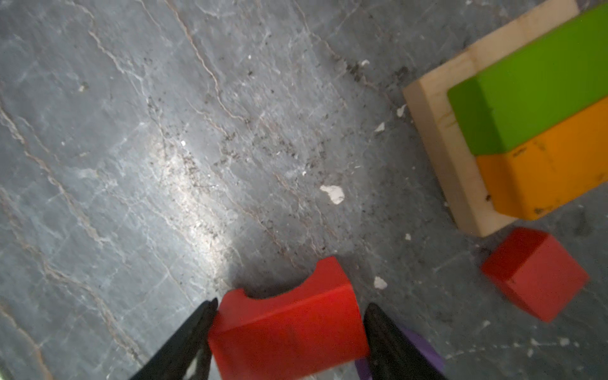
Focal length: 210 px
Comparing the orange bar at pixel 535,177 with the orange-red block at pixel 286,337, the object farther away from the gripper's fingertips is the orange bar.
Toward the green bar at pixel 518,107, the orange bar at pixel 535,177 must move in the image in this vertical direction: up.
In the image, the green bar at pixel 518,107 is, relative to the orange-red block at pixel 286,337, on the right.
